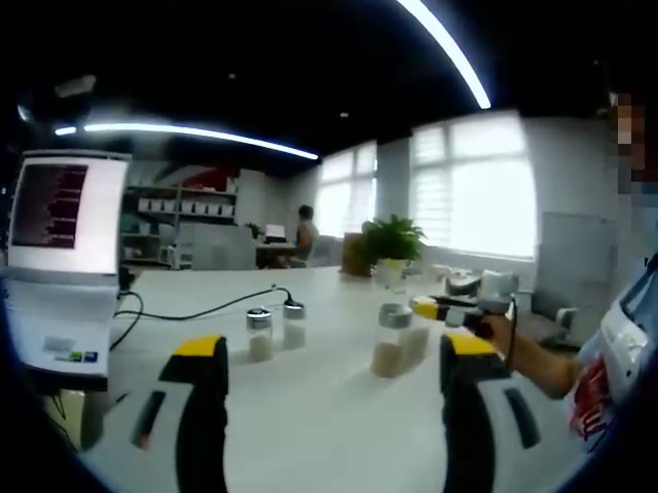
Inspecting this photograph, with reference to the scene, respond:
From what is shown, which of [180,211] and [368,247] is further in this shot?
[180,211]

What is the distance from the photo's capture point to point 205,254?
133.8cm

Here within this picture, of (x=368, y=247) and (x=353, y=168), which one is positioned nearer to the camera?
(x=368, y=247)

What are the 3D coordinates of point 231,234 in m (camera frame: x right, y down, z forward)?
(-0.765, -0.064, 1.472)

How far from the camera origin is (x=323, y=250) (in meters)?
2.983

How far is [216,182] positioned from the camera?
4.495 m

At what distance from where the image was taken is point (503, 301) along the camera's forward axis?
0.273 meters

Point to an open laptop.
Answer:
(62,257)

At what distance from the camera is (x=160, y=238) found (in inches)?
103.61

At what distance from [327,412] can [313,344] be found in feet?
0.669

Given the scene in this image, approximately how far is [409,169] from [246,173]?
13.039ft

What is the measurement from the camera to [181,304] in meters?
0.499

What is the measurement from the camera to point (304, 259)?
2.871m

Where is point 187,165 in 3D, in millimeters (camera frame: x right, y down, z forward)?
(-3533, -1863, 4031)

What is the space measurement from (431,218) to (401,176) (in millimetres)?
801

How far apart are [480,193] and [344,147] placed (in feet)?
8.855

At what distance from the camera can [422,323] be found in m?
0.370

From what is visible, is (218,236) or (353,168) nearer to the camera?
(218,236)
